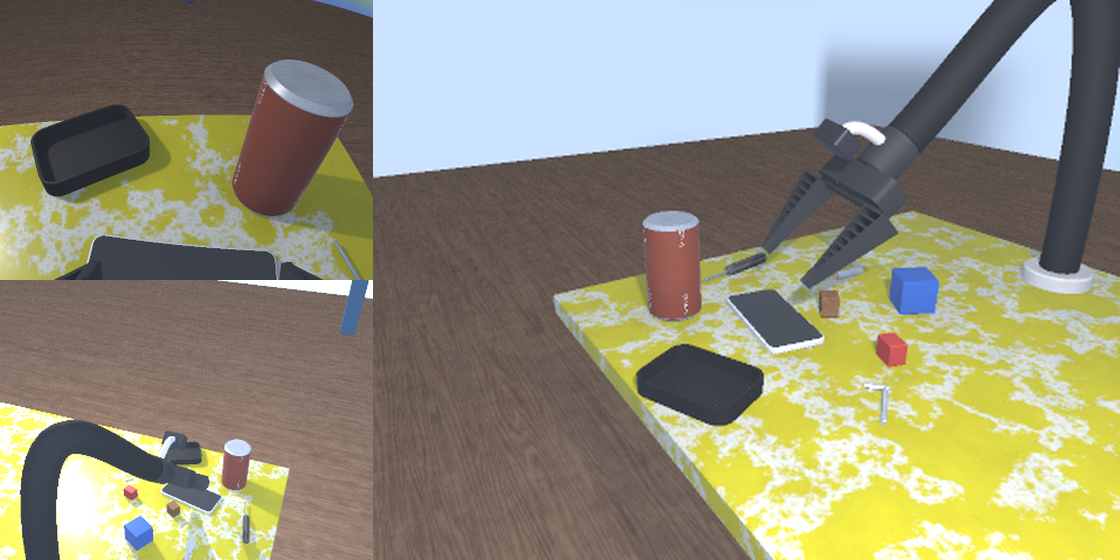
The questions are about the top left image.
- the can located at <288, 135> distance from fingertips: 10.6 cm
